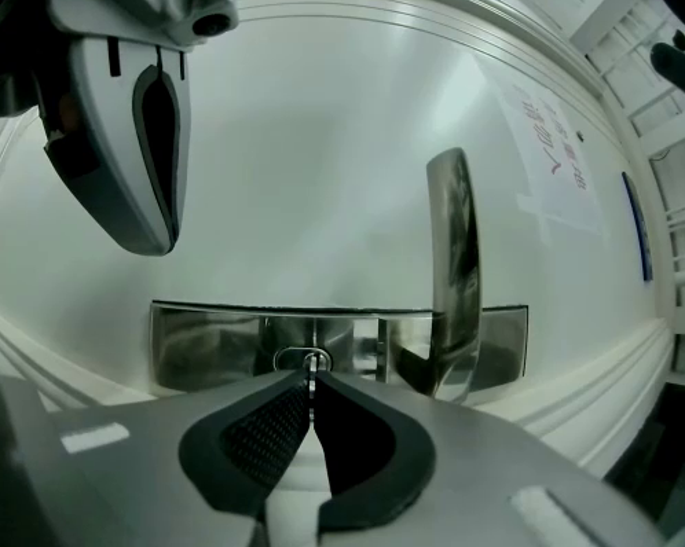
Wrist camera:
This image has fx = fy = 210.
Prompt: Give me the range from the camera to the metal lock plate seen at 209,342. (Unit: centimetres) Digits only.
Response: 12.8

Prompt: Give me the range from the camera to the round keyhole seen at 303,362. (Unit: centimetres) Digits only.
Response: 12.9

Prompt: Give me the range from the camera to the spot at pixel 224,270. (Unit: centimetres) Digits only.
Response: 14.2

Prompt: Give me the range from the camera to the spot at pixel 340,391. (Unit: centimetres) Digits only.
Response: 8.7

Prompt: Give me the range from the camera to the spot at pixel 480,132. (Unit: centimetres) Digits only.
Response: 18.7

